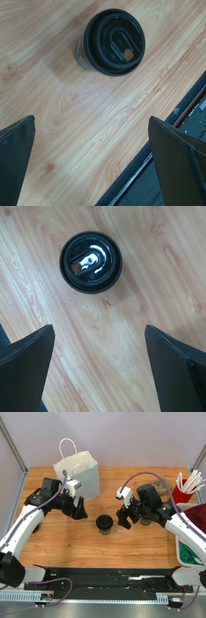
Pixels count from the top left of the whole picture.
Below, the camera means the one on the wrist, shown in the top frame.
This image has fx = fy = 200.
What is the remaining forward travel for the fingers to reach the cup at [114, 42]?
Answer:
137 millimetres
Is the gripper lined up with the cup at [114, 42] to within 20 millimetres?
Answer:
no
